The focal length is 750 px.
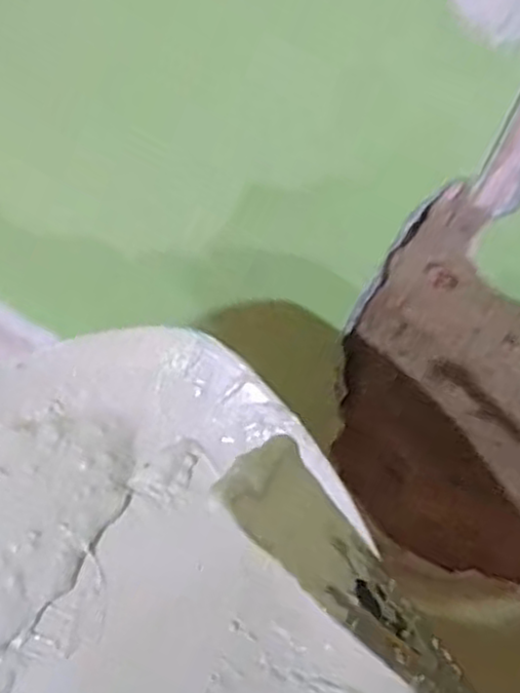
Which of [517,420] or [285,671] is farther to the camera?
[517,420]

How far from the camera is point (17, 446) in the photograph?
1.028ft

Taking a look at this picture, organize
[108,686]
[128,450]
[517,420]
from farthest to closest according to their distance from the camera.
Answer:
[517,420], [128,450], [108,686]

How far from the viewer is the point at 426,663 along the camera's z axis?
22.1 cm

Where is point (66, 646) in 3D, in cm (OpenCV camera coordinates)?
(-8.0, 12.3, 28.8)

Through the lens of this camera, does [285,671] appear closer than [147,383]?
Yes

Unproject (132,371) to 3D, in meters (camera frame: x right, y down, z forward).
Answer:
(-0.056, 0.011, 0.327)

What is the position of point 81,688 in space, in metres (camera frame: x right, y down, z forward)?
(-0.073, 0.139, 0.283)

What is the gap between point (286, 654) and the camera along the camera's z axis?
292 mm

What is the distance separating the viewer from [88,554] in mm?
303

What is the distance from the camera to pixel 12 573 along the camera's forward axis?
0.955ft

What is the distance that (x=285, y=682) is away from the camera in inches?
11.33

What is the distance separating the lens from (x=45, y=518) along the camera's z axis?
0.986ft

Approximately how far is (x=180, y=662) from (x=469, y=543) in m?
0.289

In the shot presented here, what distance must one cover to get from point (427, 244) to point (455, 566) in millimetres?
281

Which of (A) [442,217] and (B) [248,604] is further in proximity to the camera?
(A) [442,217]

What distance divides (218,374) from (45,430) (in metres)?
0.079

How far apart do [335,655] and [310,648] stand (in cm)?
1.1

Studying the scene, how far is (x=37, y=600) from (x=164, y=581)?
0.176ft

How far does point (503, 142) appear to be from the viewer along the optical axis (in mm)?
297

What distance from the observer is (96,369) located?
327 millimetres

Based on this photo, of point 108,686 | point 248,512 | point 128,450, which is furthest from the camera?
point 128,450

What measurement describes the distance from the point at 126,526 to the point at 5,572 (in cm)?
5.4
